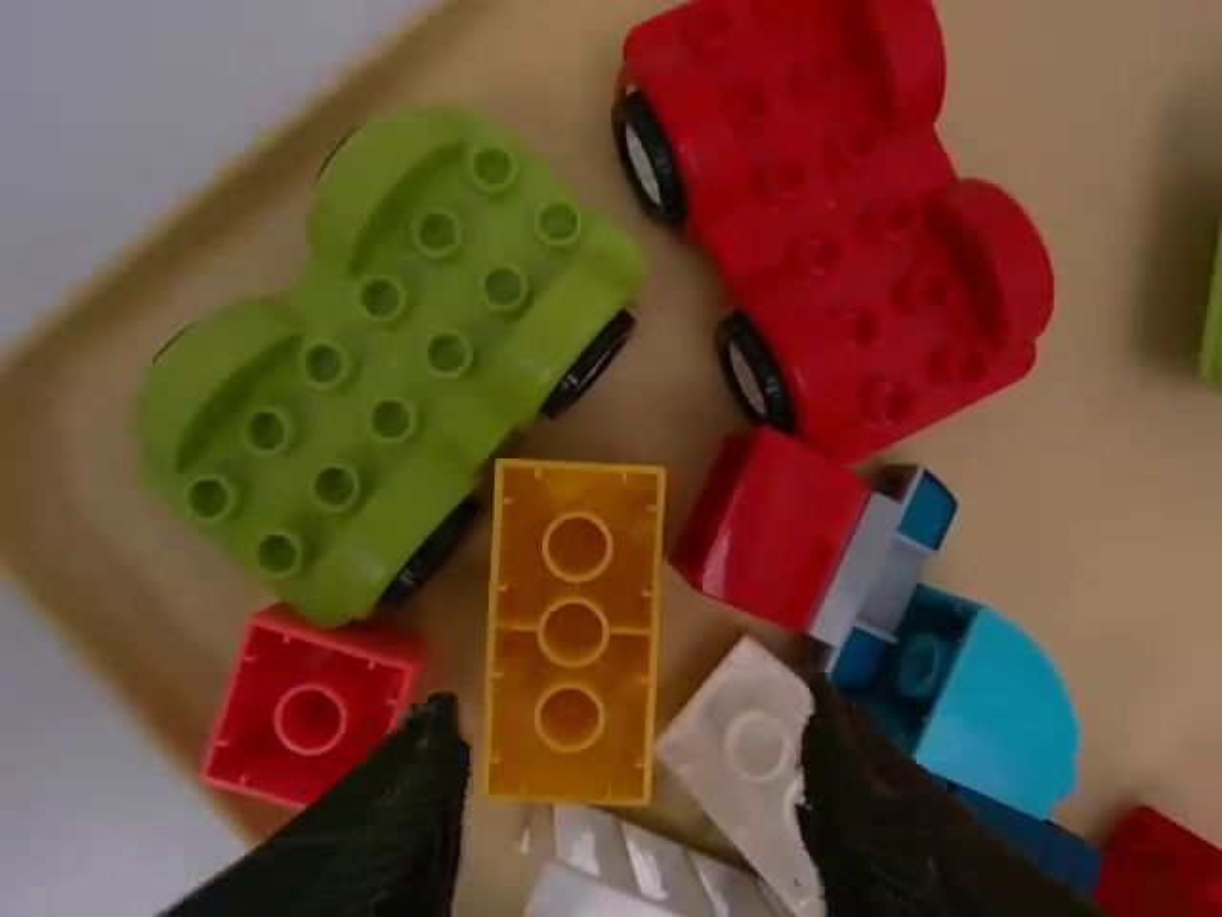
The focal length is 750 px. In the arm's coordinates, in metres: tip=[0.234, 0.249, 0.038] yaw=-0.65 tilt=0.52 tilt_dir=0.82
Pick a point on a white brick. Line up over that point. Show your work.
White brick: at (749, 746)
Spot straight below the gripper: (616, 661)
Offset right in the picture ≈ 0.026 m
Offset up in the picture ≈ -0.017 m
Picture right, in the arm's axes = (cos(yaw), sin(yaw)) = (cos(-0.65), sin(-0.65)) = (0.796, -0.605)
Picture up, in the arm's axes = (-sin(yaw), cos(yaw)) = (0.605, 0.796)
Move = offset right × picture right + offset up × picture up = 0.026 × (0.796, -0.605) + (-0.017) × (0.605, 0.796) = (0.010, -0.029) m
New position = tip + move = (0.234, 0.249) + (0.010, -0.029) = (0.244, 0.220) m
Length of the move = √(0.010² + (-0.029)²) = 0.031 m
Lined up already (within 0.02 m)? 0.031 ≥ 0.02, so no
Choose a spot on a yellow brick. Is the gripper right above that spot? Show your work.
Yellow brick: at (575, 631)
Spot straight below the gripper: (616, 661)
Offset right in the picture ≈ -0.008 m
Offset up in the picture ≈ 0.007 m
Picture right, in the arm's axes = (cos(yaw), sin(yaw)) = (cos(-0.65), sin(-0.65)) = (0.796, -0.605)
Picture up, in the arm's axes = (-sin(yaw), cos(yaw)) = (0.605, 0.796)
Move = offset right × picture right + offset up × picture up = -0.008 × (0.796, -0.605) + 0.007 × (0.605, 0.796) = (-0.002, 0.010) m
New position = tip + move = (0.234, 0.249) + (-0.002, 0.010) = (0.232, 0.259) m
Length of the move = √((-0.002)² + 0.010²) = 0.010 m
Lined up (within 0.02 m)? 0.010 < 0.02, so yes
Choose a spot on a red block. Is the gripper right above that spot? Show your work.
Red block: at (776, 526)
Spot straight below the gripper: (616, 661)
Offset right in the picture ≈ 0.030 m
Offset up in the picture ≈ 0.027 m
Picture right, in the arm's axes = (cos(yaw), sin(yaw)) = (cos(-0.65), sin(-0.65)) = (0.796, -0.605)
Picture up, in the arm's axes = (-sin(yaw), cos(yaw)) = (0.605, 0.796)
Move = offset right × picture right + offset up × picture up = 0.030 × (0.796, -0.605) + 0.027 × (0.605, 0.796) = (0.040, 0.003) m
New position = tip + move = (0.234, 0.249) + (0.040, 0.003) = (0.274, 0.252) m
Length of the move = √(0.040² + 0.003²) = 0.040 m
Lined up (within 0.02 m)? 0.040 ≥ 0.02, so no
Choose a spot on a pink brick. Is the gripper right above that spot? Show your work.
Pink brick: at (312, 705)
Spot straight below the gripper: (616, 661)
Offset right in the picture ≈ -0.059 m
Offset up in the picture ≈ -0.008 m
Picture right, in the arm's axes = (cos(yaw), sin(yaw)) = (cos(-0.65), sin(-0.65)) = (0.796, -0.605)
Picture up, in the arm's axes = (-sin(yaw), cos(yaw)) = (0.605, 0.796)
Move = offset right × picture right + offset up × picture up = -0.059 × (0.796, -0.605) + (-0.008) × (0.605, 0.796) = (-0.052, 0.029) m
New position = tip + move = (0.234, 0.249) + (-0.052, 0.029) = (0.182, 0.278) m
Length of the move = √((-0.052)² + 0.029²) = 0.060 m
Lined up (within 0.02 m)? 0.060 ≥ 0.02, so no
